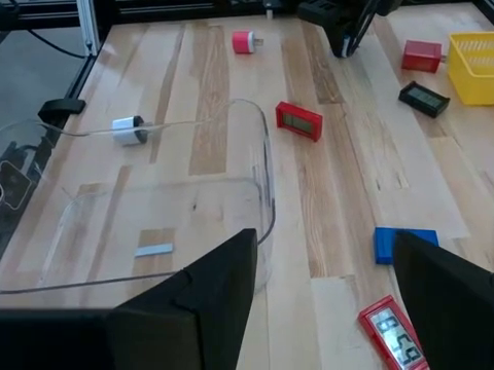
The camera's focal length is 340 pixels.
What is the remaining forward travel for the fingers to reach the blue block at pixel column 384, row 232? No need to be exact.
Around 21 centimeters to go.
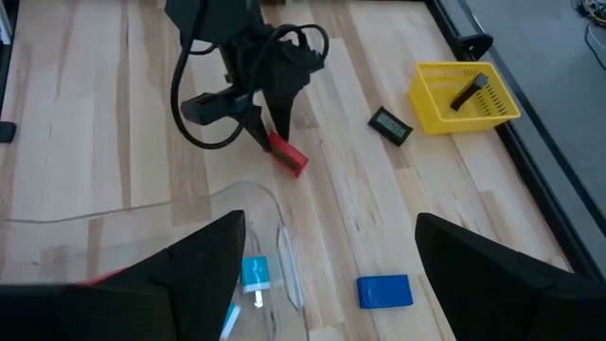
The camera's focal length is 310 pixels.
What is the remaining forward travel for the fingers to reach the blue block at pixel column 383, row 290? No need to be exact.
Around 20 centimeters to go.
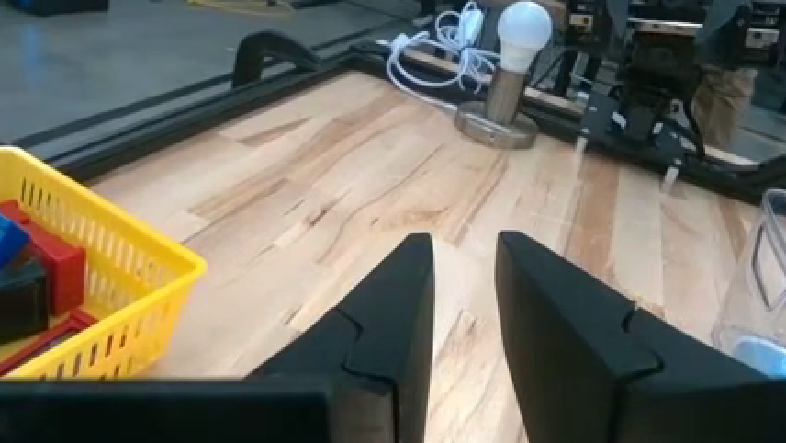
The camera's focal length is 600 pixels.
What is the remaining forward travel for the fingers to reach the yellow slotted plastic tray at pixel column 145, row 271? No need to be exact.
Around 16 centimeters to go.
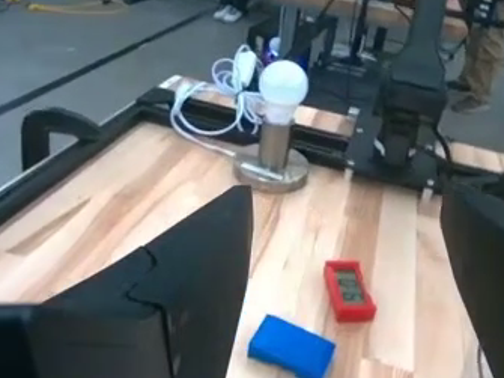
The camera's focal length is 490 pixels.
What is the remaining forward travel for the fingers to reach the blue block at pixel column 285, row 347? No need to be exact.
Around 20 centimeters to go.
